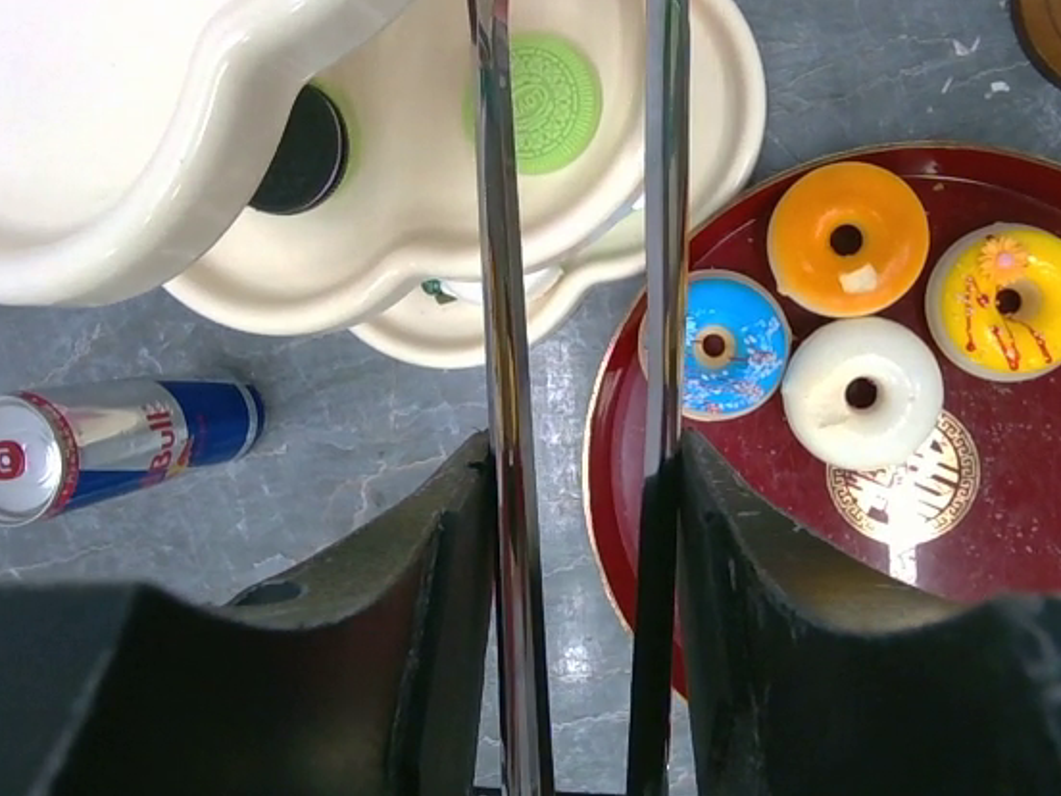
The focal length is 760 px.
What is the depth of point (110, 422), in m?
0.310
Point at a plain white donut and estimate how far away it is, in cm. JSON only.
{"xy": [881, 352], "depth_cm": 33.1}
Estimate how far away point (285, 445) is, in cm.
41.5
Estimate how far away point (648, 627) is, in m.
0.127
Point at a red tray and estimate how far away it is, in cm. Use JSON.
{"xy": [1056, 483], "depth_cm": 34.8}
